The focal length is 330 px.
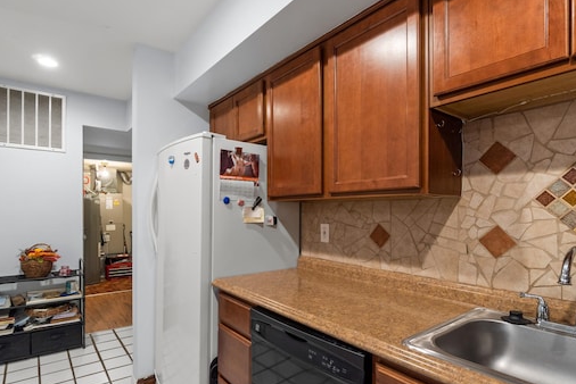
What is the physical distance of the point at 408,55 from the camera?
1.31 m

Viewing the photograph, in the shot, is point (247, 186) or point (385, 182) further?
point (247, 186)

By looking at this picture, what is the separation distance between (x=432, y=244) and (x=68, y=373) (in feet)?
9.10

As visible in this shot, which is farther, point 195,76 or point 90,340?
point 90,340

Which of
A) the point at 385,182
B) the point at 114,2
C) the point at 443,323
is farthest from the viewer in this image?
the point at 114,2

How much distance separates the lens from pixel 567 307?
1.14m

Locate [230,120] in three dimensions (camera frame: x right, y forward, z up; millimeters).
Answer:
(-421, 2457, 519)

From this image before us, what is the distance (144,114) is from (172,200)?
82 centimetres

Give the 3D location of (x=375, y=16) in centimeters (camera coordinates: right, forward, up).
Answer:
(37, 145, 75)

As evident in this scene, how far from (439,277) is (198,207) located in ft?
4.03

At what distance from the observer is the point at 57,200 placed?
10.6 ft

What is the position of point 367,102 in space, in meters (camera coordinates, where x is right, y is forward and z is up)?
(0.35, 1.46, 0.39)

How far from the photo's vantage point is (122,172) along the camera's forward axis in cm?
602

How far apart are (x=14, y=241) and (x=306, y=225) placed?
275cm

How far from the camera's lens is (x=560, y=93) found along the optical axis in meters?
1.15

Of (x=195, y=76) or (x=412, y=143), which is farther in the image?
(x=195, y=76)

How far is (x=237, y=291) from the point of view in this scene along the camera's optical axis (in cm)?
158

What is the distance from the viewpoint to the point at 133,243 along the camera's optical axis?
2.39 meters

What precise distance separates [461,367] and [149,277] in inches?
84.8

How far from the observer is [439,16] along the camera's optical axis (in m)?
1.23

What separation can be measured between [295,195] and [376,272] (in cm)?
59

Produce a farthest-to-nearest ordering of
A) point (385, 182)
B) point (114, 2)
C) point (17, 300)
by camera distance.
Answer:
point (17, 300) > point (114, 2) > point (385, 182)

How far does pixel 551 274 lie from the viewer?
3.90ft
